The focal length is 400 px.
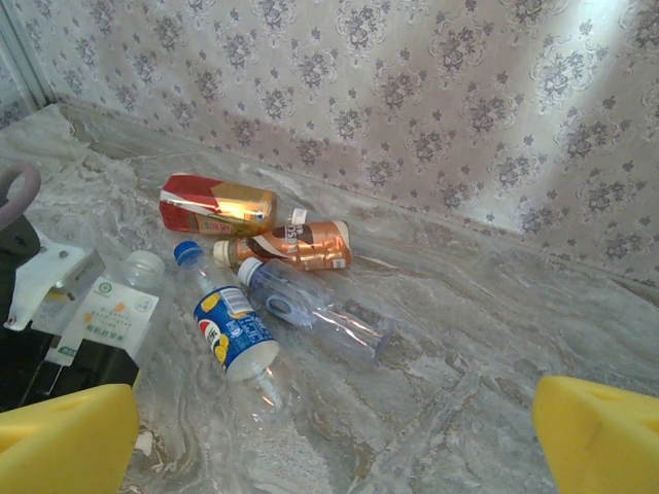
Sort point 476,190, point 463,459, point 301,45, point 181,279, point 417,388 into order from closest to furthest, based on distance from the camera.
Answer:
point 463,459, point 417,388, point 181,279, point 301,45, point 476,190

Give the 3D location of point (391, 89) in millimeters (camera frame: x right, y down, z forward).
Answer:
(78, -203, 514)

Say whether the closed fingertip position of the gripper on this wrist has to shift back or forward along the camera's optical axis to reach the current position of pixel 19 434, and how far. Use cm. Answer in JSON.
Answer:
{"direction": "back", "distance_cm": 2.3}

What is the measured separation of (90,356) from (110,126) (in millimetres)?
546

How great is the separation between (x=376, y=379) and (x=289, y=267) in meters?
0.154

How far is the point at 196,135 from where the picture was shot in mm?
693

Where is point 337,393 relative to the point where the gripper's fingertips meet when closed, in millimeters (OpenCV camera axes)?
(5, 112, 313)

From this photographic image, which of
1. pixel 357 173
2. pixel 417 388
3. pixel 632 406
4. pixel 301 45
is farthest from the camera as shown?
pixel 357 173

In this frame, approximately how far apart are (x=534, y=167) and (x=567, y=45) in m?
0.147

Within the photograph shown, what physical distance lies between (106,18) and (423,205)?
55.7cm

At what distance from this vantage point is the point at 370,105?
540 millimetres

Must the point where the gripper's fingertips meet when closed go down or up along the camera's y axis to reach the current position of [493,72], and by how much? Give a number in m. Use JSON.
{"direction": "up", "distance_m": 0.236}

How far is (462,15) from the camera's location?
431 mm

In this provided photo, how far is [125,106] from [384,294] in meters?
0.573

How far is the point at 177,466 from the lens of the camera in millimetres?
349

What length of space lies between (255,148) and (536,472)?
571 millimetres

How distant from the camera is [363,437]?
0.378m

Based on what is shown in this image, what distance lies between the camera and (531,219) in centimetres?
56.5

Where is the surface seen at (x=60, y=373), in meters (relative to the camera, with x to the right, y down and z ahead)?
(-0.181, 0.084, 0.266)

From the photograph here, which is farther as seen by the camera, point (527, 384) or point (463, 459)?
point (527, 384)

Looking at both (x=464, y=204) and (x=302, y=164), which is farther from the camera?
(x=302, y=164)

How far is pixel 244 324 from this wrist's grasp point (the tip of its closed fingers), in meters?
0.304

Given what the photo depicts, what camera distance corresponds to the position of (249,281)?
0.442 metres

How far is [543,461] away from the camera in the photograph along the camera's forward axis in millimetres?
376

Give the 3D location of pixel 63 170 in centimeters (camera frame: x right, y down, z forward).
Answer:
(-40.5, -11.7, 60.3)

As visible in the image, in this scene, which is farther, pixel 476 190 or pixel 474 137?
pixel 476 190

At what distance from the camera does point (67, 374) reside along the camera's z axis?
26.8cm
